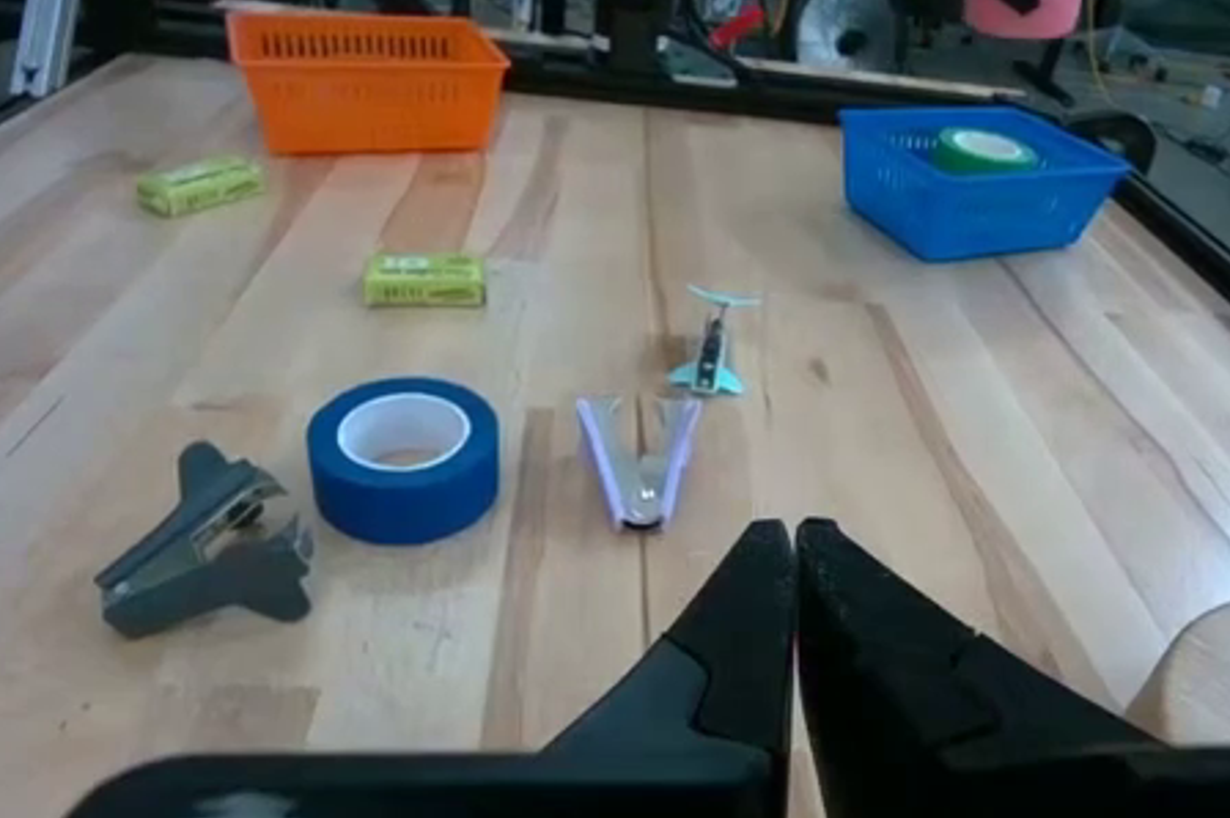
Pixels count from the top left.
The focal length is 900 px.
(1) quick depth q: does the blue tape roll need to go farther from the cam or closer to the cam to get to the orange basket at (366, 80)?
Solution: farther
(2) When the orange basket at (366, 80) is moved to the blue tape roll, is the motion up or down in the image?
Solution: down
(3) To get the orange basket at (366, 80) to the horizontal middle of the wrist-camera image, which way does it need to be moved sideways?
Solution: right
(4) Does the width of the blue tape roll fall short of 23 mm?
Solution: nope
